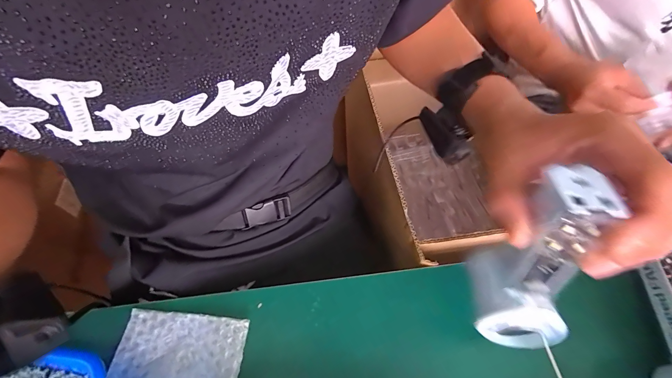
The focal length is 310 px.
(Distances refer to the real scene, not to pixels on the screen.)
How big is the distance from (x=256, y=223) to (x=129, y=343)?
165 mm

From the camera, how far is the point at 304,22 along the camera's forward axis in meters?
0.178

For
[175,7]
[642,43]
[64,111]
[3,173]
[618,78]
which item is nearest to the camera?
[175,7]

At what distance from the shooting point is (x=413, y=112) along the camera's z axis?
61.8cm

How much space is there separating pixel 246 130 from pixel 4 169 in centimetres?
21.7

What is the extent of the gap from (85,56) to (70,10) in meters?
0.021

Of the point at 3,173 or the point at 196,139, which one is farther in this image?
the point at 3,173

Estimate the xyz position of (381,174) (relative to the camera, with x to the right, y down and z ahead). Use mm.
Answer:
(63, -19, 420)

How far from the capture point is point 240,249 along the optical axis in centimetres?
37.0

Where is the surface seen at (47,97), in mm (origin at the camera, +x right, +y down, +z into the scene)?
(-163, -52, 174)

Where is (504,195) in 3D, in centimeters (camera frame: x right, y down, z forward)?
(10.7, 0.4, 19.6)

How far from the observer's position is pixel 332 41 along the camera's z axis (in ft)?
0.674

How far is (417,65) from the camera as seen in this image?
1.072 feet

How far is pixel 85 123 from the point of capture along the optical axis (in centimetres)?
19.3

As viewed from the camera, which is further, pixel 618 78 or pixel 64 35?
pixel 618 78

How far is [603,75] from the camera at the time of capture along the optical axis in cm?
44.8

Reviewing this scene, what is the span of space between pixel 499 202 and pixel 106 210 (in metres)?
0.371

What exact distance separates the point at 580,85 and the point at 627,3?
0.585ft

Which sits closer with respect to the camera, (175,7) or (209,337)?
(175,7)

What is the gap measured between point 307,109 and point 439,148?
148 millimetres

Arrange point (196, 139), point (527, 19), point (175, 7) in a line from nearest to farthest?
point (175, 7)
point (196, 139)
point (527, 19)

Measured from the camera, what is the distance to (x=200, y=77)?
0.591 ft

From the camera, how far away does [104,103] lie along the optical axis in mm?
179
